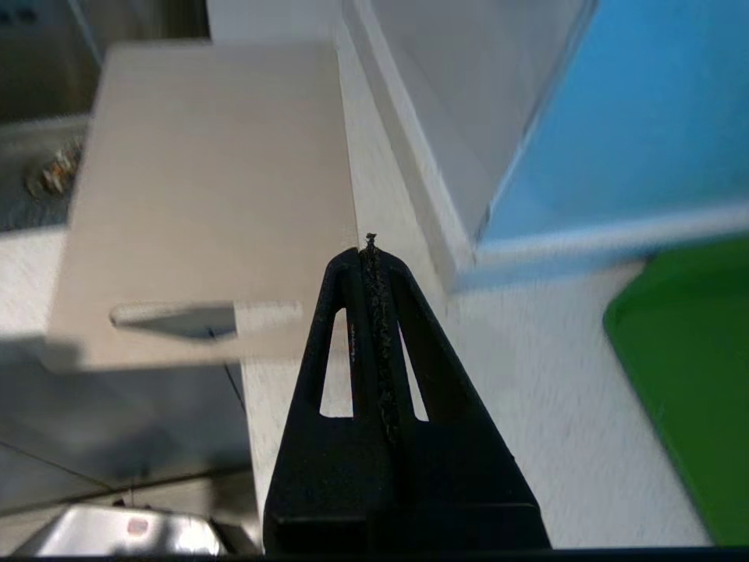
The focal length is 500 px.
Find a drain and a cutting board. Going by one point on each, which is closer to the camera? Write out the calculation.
Drain: pixel (51, 174), depth ≈ 73.2 cm
Cutting board: pixel (213, 205), depth ≈ 45.8 cm
Comparison: 45.8 < 73.2
Closer: cutting board
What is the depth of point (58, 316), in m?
0.405
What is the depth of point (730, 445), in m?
0.350
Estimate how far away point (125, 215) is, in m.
0.451
